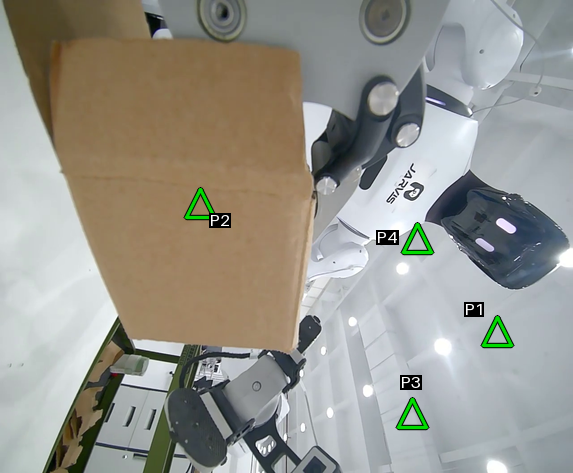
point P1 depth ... 2.86 metres
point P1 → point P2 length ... 4.22 metres
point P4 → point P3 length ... 3.17 metres
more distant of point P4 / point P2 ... point P4
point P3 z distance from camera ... 3.45 metres
